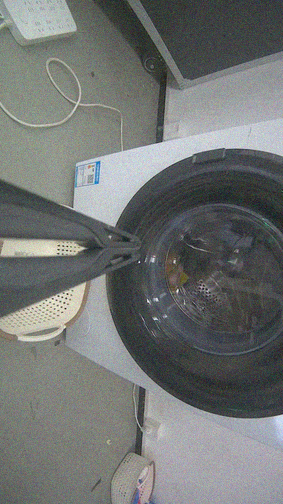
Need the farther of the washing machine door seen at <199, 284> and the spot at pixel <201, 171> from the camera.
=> The washing machine door seen at <199, 284>
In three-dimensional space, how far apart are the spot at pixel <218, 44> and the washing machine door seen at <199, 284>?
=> Approx. 101.2 cm
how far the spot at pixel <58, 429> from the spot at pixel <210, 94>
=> Approx. 160.7 cm
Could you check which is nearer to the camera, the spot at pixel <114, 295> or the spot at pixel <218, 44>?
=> The spot at pixel <114, 295>
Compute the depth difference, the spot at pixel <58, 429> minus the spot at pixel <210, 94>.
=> Approx. -28.1 cm
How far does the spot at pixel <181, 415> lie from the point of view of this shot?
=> Approx. 98.6 cm
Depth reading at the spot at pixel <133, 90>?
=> Approx. 90.3 cm
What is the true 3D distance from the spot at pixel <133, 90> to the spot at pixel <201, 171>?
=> Approx. 82.7 cm
